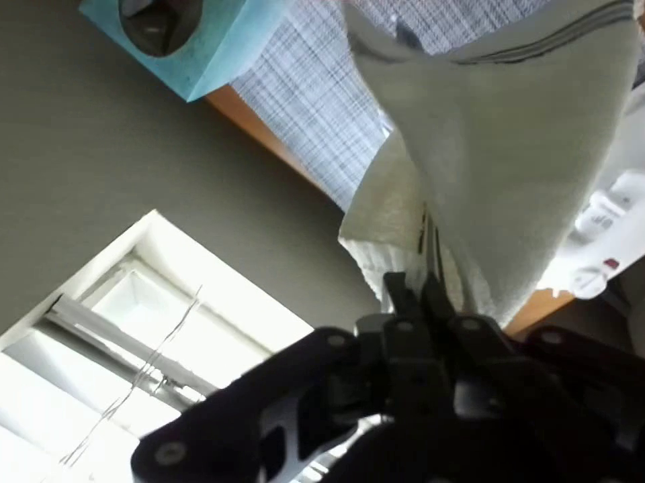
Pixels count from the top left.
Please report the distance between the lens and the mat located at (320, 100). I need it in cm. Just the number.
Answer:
52.6
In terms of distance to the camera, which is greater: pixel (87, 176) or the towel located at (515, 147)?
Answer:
pixel (87, 176)
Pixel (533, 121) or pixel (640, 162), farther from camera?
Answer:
pixel (640, 162)
